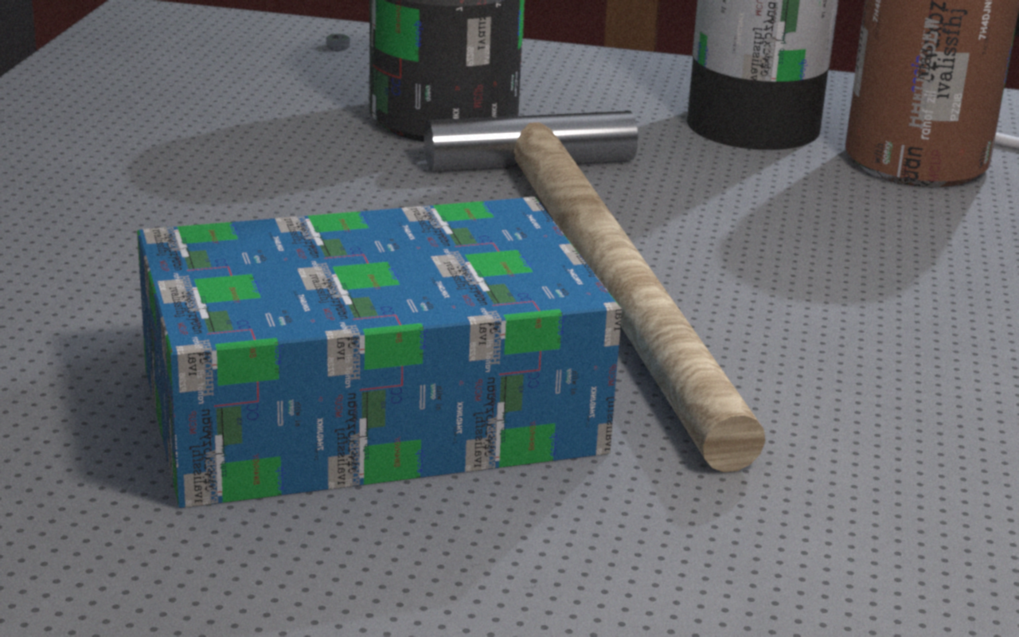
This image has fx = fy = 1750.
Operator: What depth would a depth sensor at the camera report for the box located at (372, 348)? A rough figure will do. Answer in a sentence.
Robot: That's 621 millimetres.
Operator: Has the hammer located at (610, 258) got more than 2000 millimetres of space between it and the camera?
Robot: no
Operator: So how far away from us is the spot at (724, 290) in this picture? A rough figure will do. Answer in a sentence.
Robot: I'd say 806 millimetres.
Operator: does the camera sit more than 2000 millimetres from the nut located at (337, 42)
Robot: no
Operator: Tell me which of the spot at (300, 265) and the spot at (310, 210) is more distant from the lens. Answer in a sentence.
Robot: The farther one is the spot at (310, 210).
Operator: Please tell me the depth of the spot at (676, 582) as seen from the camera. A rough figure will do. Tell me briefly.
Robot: Depth: 601 millimetres.
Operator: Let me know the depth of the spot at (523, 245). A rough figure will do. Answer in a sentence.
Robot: It's about 688 millimetres away.
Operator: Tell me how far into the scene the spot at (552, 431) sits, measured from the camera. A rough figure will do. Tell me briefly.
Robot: Estimated at 660 millimetres.
